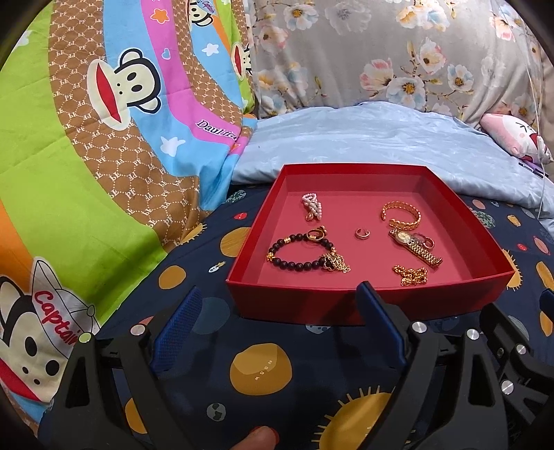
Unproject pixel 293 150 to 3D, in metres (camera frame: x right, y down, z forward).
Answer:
(0.033, -0.155, 0.424)

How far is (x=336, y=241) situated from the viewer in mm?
235

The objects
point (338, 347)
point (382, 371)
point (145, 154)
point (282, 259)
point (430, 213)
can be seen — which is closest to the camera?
point (382, 371)

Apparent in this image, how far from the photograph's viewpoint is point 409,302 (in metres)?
0.118

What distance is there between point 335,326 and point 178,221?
25.1 cm

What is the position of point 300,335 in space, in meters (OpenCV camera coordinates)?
(0.018, 0.085, 0.149)

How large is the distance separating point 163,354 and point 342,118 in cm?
92.7

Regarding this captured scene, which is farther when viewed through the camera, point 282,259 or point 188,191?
point 188,191

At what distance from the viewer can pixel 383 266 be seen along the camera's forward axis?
19.3cm

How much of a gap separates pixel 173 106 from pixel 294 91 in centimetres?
75.7

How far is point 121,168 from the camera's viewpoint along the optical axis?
9.87 inches

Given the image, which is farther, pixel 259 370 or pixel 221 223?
pixel 221 223

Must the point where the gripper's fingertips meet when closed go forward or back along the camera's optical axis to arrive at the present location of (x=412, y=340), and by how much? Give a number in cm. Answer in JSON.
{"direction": "back", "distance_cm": 7.2}

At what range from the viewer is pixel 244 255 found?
0.171 metres

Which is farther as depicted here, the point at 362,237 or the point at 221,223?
the point at 221,223

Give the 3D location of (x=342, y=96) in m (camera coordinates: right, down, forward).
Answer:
(0.333, -0.656, 0.905)

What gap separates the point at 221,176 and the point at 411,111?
38.60 inches

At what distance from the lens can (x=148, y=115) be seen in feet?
1.091

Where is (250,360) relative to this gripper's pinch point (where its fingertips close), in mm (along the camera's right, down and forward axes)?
(-20, 65, 4)

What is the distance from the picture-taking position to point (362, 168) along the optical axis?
0.304 metres

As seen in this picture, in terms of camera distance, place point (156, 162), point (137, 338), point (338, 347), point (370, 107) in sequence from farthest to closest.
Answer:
point (370, 107), point (156, 162), point (338, 347), point (137, 338)

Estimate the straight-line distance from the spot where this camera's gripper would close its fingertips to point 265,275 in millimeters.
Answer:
77

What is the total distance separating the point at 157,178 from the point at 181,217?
95mm

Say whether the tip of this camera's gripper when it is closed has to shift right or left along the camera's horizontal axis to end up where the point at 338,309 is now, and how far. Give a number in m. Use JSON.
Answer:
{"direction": "right", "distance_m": 0.042}

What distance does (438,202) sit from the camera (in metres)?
0.237

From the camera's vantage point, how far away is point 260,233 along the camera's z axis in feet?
0.695

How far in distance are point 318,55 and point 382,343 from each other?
1.127 metres
